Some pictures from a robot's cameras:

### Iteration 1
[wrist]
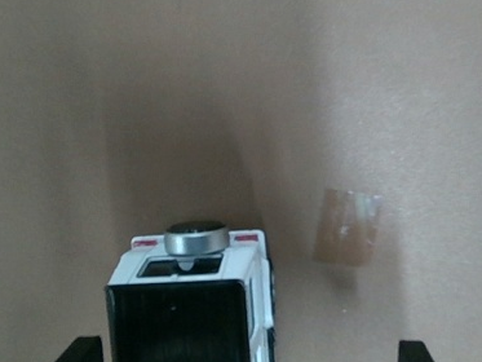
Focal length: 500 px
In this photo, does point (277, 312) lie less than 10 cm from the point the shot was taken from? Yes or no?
No
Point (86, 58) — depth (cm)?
Point (86, 58) sits about 19.4 cm away.
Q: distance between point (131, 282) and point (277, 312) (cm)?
Estimated: 6.8 cm.
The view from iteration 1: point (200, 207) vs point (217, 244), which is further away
That would be point (200, 207).
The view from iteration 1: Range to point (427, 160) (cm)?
Somewhere near 18.6 cm.

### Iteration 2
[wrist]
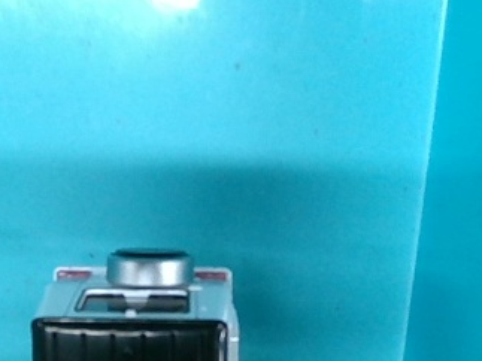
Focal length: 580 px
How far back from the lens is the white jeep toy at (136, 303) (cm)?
Close to 13.5 cm.
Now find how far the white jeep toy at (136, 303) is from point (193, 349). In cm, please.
approx 1.9 cm
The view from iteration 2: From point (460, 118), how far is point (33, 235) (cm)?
I'd say 15.7 cm.
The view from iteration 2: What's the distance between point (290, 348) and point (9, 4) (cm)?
I get 16.4 cm.
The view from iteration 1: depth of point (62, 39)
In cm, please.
Depth: 19.4 cm.
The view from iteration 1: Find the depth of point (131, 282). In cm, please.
Roughly 15.6 cm from the viewpoint.
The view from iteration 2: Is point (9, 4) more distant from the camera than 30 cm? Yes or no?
No
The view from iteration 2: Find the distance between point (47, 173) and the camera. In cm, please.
Around 20.3 cm.
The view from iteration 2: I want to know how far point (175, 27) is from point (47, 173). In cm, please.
About 6.8 cm.
